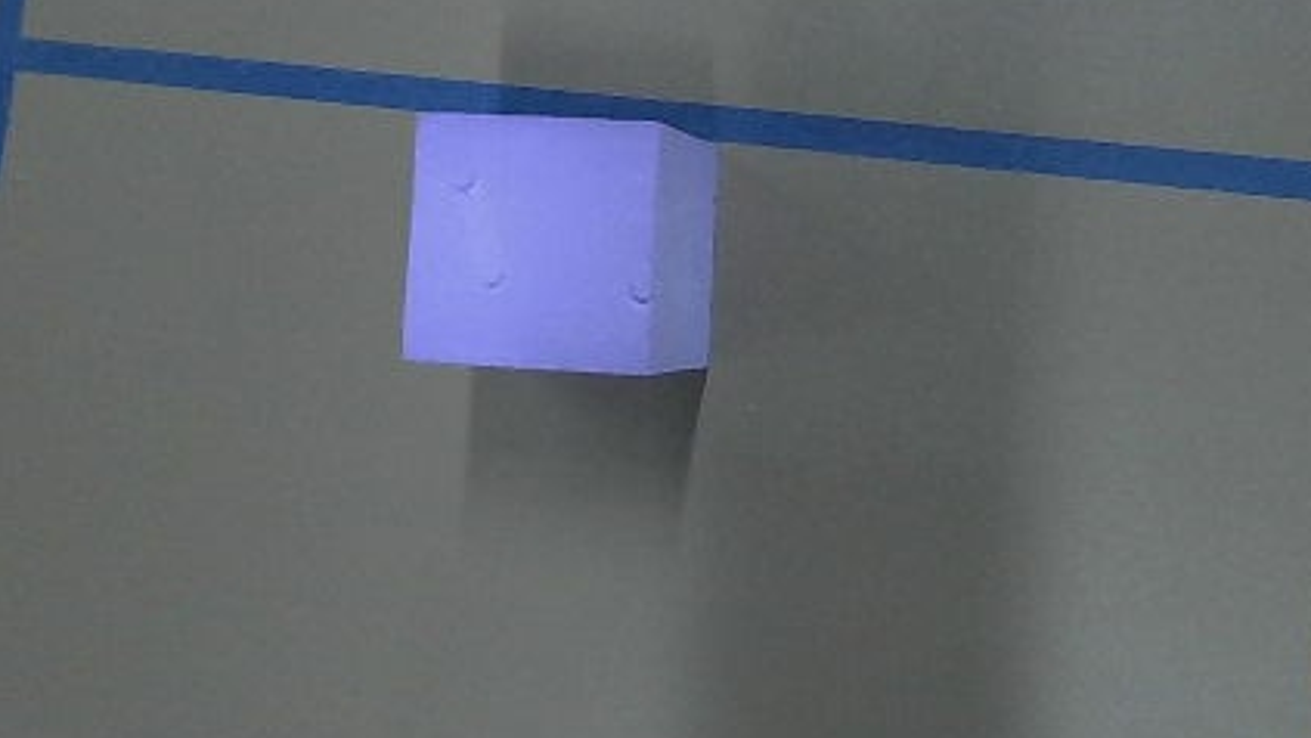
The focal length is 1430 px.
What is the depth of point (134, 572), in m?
0.41
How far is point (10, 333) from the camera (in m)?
0.42
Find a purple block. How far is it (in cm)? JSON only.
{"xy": [559, 231], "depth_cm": 34.1}
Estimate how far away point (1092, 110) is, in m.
0.38
